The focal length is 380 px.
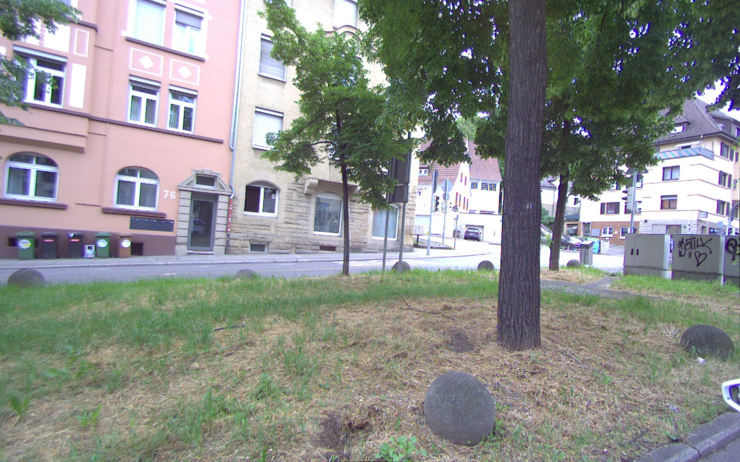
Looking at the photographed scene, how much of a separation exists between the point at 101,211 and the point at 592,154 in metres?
16.9

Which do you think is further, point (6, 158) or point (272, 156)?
point (6, 158)

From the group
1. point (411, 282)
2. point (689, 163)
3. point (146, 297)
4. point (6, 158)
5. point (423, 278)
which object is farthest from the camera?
point (689, 163)

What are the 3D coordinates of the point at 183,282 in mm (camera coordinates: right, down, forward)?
(-3511, 875, 7030)

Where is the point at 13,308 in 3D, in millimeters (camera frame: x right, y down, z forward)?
(-4447, 884, 4695)

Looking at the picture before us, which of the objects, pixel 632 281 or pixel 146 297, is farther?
pixel 632 281

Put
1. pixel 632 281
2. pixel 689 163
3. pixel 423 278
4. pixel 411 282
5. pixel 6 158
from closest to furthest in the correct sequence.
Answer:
pixel 411 282, pixel 423 278, pixel 632 281, pixel 6 158, pixel 689 163

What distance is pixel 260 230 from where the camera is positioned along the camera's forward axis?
17.5 metres

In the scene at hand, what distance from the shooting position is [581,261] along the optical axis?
1407 cm

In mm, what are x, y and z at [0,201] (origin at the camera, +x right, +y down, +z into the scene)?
(-12915, -1069, 13148)

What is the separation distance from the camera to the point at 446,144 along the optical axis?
5.82 m

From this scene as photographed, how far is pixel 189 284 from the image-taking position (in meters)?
6.79

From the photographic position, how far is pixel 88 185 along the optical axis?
14296 millimetres

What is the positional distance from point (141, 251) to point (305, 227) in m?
6.90

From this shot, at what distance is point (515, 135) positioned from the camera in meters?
4.04

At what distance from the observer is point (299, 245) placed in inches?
724

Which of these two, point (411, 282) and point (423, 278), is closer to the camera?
point (411, 282)

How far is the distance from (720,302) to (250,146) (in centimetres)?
1650

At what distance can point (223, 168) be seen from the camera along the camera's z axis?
16.6 meters

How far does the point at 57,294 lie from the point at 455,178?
4550cm

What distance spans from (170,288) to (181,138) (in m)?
11.9

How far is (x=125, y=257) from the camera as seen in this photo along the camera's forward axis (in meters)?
13.6

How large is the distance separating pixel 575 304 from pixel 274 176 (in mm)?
14509
